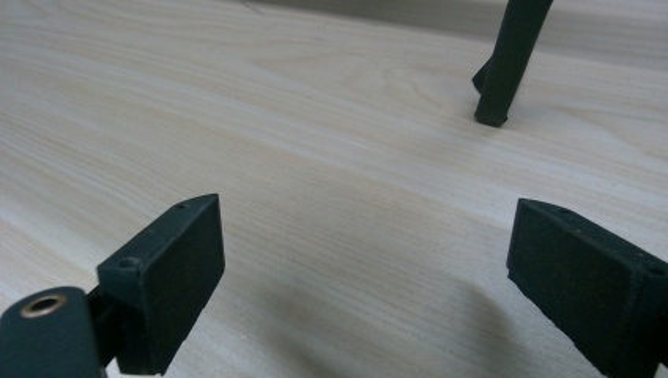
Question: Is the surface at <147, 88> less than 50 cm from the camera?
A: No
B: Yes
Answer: B: Yes

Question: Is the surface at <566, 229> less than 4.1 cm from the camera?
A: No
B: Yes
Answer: A: No

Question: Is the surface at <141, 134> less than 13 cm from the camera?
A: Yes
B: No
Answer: B: No

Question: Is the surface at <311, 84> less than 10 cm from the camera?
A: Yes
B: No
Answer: B: No

